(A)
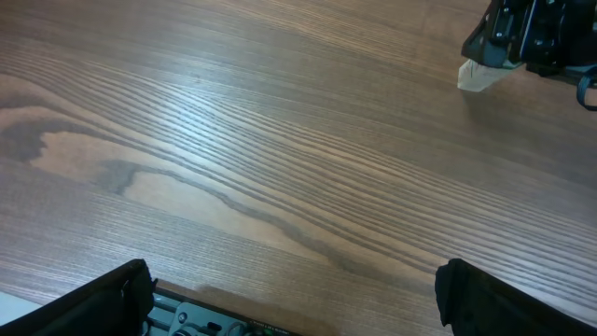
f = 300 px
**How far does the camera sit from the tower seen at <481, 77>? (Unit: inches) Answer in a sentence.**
It's roughly 13.5 inches from the lens.

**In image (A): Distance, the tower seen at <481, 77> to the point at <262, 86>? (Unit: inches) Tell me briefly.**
Best guess: 10.2 inches.

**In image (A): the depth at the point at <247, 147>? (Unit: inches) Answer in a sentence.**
It's roughly 14.7 inches from the lens.

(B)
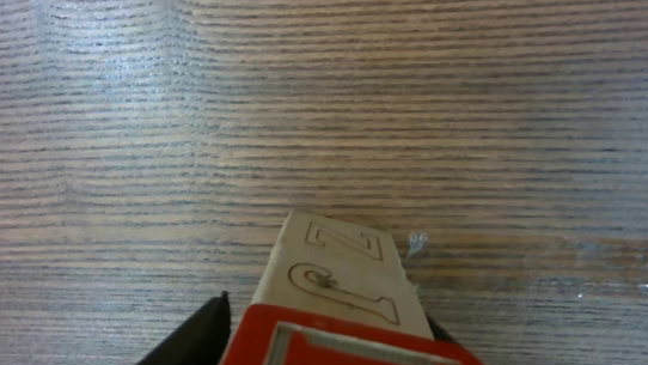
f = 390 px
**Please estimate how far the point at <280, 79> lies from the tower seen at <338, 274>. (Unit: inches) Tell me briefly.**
approx 2.1 inches

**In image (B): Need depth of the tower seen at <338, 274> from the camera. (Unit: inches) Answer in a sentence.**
The camera is 3.5 inches from the tower seen at <338, 274>.

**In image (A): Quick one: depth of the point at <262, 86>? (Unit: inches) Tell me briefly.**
15.2 inches, roughly.

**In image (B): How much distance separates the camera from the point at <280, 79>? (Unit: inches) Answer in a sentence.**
I'd say 4.2 inches.

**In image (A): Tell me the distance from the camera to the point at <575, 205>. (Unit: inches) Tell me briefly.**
About 14.5 inches from the camera.

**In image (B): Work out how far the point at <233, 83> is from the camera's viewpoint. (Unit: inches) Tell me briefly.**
Estimated at 4.2 inches.

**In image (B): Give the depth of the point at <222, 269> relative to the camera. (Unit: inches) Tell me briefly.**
4.7 inches.

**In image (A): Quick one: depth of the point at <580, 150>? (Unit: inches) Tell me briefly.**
About 15.0 inches.

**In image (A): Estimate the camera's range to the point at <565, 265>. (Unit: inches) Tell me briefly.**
About 14.1 inches from the camera.

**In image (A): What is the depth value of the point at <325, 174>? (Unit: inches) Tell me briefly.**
Roughly 14.6 inches.

